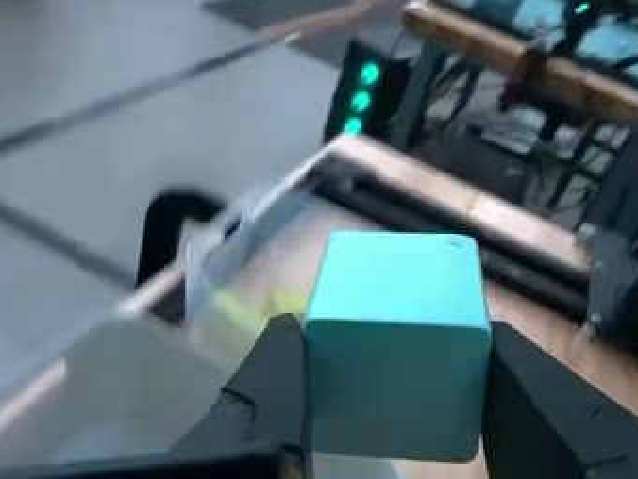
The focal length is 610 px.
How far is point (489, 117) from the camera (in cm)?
284.2
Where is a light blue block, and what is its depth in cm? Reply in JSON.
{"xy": [395, 313], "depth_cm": 9.6}
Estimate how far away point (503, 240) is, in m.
0.68
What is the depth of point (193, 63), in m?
3.10
